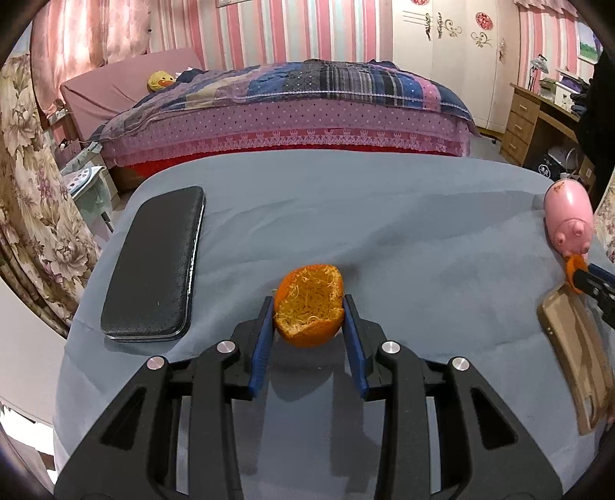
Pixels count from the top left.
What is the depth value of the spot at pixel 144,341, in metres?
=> 0.122 metres
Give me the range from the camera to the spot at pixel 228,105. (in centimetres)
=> 87.0 centimetres
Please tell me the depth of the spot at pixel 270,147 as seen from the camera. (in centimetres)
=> 100.2 centimetres
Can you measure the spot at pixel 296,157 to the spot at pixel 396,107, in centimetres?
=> 81.6 centimetres
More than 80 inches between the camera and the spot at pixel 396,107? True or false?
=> false
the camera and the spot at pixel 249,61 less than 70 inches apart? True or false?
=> false
